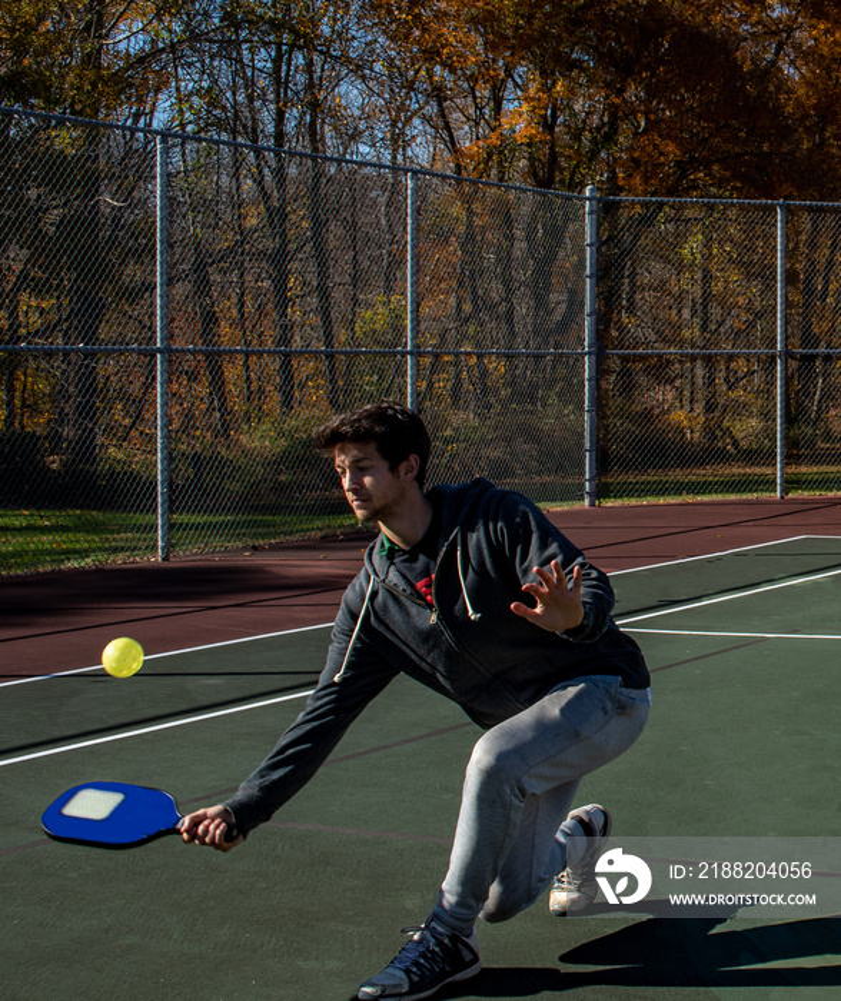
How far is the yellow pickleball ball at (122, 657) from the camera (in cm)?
461.7
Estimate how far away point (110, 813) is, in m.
3.186
